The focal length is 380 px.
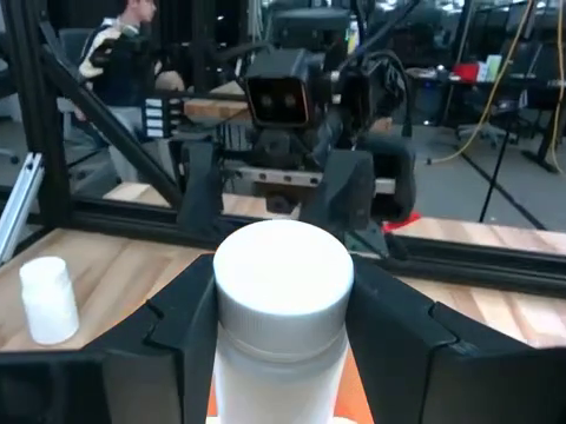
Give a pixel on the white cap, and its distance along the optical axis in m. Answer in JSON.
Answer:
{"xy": [283, 273], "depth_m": 0.095}

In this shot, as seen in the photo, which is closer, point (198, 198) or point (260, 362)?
point (260, 362)

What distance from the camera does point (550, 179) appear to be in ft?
11.266

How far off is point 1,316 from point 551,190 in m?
3.714

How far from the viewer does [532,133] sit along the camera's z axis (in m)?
4.108

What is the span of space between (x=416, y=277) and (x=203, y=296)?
17.07 inches

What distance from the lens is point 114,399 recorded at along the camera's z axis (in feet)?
0.127

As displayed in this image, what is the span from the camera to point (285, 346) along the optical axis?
0.091m

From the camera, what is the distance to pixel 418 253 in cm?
49.4

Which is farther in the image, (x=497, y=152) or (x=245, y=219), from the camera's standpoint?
(x=497, y=152)

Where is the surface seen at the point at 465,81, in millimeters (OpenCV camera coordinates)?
(1622, -1169, 3573)

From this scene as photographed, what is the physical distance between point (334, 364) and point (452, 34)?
4.534 metres

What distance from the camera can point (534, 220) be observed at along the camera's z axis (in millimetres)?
2632

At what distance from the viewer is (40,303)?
0.304 meters

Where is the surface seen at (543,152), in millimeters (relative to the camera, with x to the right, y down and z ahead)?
(2493, -574, 3903)

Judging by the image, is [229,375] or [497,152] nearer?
[229,375]

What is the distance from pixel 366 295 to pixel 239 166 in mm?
222

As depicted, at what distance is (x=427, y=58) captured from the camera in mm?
4009
